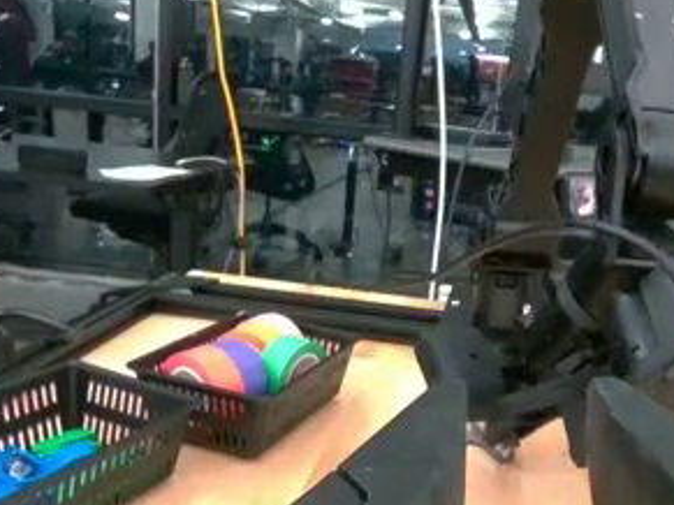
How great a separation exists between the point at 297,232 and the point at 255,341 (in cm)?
301.0

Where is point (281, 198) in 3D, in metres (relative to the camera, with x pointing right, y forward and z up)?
(-0.243, 3.577, 0.250)

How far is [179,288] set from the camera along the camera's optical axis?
0.848 meters

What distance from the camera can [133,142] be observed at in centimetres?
368.3

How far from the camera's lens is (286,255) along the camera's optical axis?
359.6 cm

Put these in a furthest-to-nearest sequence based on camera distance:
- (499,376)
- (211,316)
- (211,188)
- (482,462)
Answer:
1. (211,188)
2. (211,316)
3. (482,462)
4. (499,376)

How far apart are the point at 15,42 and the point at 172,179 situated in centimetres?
195.7

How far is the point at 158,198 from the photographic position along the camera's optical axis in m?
2.335

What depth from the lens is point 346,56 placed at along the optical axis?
3.466m

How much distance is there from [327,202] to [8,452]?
3079 mm

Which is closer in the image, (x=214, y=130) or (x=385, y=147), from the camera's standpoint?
(x=385, y=147)

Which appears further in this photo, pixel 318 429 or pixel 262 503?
pixel 318 429

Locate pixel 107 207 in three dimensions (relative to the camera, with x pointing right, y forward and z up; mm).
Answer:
(-683, 2416, 135)

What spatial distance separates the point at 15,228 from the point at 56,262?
0.822 ft

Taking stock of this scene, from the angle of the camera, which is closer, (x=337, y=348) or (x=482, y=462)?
(x=482, y=462)

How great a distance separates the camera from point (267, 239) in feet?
11.824

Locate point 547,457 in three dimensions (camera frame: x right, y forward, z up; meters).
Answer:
(0.157, 0.538, -0.153)

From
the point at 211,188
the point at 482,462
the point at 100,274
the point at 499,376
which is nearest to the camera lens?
the point at 499,376

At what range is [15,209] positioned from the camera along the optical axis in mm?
3766

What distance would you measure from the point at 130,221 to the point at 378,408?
6.335 feet

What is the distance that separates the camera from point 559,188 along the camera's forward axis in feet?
2.069

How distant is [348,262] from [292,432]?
2985 mm

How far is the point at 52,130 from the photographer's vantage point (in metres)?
3.704
